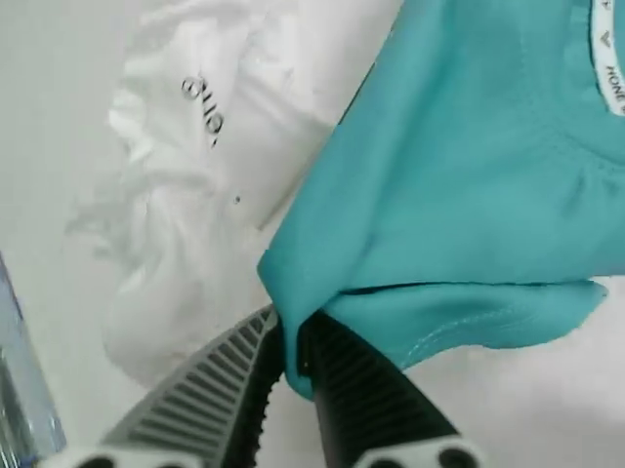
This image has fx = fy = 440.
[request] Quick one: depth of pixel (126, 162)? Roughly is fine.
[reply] The camera is 31 centimetres from pixel (126, 162).
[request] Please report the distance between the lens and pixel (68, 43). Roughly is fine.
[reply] I'd estimate 33 centimetres.
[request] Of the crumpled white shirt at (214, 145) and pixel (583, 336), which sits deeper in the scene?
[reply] The crumpled white shirt at (214, 145) is the farther one.
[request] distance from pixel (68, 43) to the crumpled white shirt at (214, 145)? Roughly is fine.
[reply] Just about 17 centimetres.
